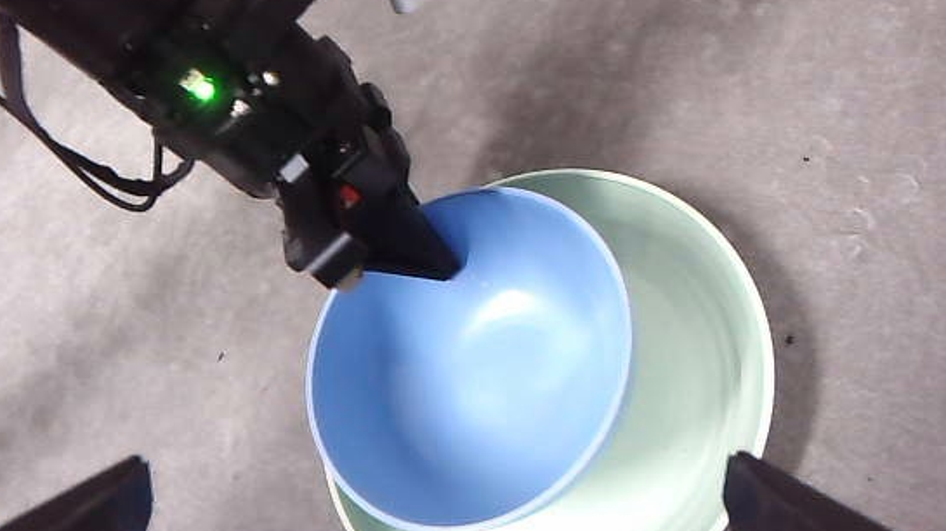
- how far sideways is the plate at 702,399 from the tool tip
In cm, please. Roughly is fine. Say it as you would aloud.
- Eleven centimetres to the right
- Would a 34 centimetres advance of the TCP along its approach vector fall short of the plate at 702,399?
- No
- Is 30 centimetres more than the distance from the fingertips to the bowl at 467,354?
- Yes
